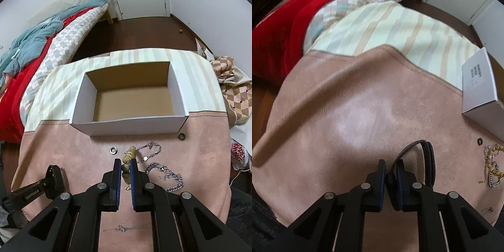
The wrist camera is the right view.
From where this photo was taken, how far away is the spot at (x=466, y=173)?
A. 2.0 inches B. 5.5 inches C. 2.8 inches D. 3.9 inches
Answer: B
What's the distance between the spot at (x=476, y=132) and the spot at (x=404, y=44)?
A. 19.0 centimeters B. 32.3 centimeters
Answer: A
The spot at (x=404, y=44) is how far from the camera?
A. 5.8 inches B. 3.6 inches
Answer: A
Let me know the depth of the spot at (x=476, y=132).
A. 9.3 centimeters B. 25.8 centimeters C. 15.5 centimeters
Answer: C
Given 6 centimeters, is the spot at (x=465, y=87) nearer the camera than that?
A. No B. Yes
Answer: A
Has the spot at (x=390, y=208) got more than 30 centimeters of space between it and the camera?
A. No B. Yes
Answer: A
